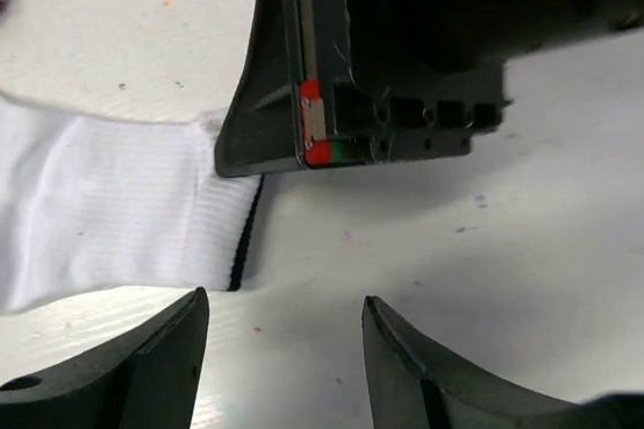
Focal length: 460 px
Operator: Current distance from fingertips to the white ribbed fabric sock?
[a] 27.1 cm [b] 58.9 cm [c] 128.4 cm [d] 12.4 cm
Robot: [d]
